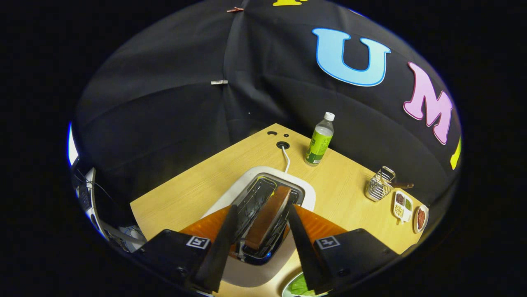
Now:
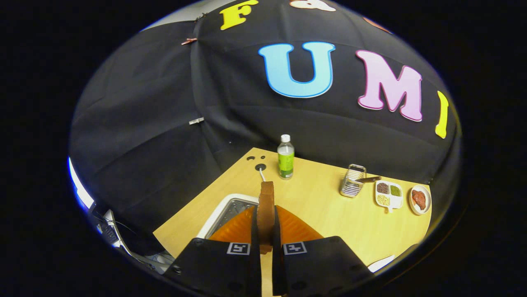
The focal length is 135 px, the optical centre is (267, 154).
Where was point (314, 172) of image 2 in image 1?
[340, 165]
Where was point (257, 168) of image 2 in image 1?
[278, 145]
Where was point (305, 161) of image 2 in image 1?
[333, 152]
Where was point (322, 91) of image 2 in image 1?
[373, 83]
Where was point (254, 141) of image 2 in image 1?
[277, 116]
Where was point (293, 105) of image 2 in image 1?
[337, 88]
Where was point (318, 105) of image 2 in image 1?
[363, 97]
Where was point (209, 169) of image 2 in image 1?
[217, 139]
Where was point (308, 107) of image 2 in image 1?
[352, 95]
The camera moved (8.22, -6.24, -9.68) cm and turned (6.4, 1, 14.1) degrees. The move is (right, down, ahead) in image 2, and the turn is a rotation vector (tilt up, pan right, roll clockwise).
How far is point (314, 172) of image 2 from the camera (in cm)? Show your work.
Same point in image 1: (340, 165)
Lens distortion: too large to triangulate
Depth by eye ≈ 57.9 cm
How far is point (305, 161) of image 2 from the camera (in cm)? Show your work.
Same point in image 1: (333, 152)
Lens distortion: too large to triangulate
Depth by eye ≈ 65.4 cm
